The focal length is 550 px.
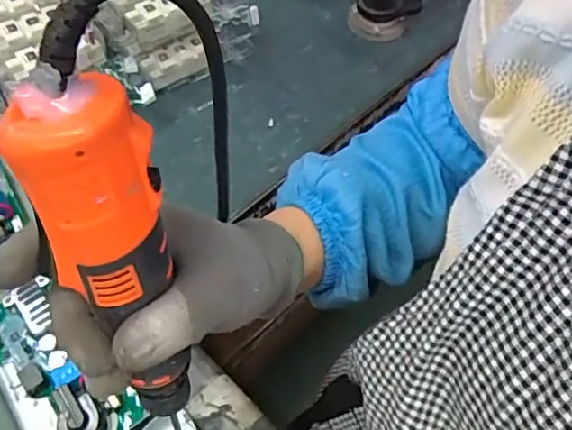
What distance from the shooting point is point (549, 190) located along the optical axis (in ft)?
0.604

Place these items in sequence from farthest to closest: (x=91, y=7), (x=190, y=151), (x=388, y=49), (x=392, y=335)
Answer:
(x=388, y=49) → (x=190, y=151) → (x=392, y=335) → (x=91, y=7)

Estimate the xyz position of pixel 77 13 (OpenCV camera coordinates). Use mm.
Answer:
(-63, -61, 164)

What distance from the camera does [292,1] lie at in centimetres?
78.1

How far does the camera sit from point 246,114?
647 millimetres

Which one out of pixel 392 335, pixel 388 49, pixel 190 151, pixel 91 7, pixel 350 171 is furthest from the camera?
pixel 388 49

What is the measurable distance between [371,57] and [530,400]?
59.1 centimetres

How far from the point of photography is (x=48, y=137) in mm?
177

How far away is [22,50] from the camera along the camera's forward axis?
59.3cm

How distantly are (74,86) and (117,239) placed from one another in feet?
0.202

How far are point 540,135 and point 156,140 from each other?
1.537ft

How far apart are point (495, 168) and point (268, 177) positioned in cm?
38.7

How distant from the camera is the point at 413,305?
0.750 ft

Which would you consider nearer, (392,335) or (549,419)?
(549,419)

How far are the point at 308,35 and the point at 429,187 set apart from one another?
42.8 centimetres

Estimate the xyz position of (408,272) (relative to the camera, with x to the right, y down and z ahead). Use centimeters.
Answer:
(8.0, 3.7, 36.4)

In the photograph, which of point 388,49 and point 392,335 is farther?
point 388,49

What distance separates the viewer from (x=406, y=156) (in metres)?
0.369

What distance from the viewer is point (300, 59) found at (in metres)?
0.705

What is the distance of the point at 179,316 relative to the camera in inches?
9.55

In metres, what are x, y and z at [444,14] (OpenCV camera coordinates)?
(0.222, -0.281, 0.769)

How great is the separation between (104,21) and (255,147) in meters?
0.240

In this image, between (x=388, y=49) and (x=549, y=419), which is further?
(x=388, y=49)
